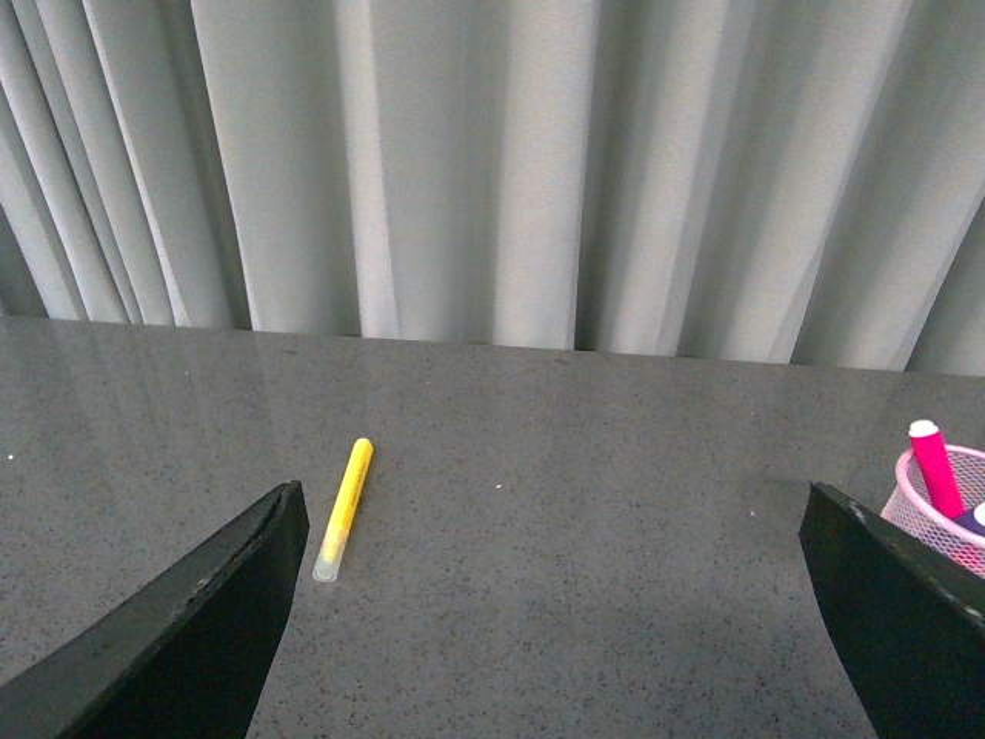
(1) Check: the yellow marker lies to the left of the end effector? Reply YES or NO.
Solution: YES
(2) Should the end effector go left or right so it's aligned with the pink pen?
Solution: Easy: right.
(3) What is the depth value of the yellow marker, in inches? A rough figure will do.
Solution: Maybe 16 inches.
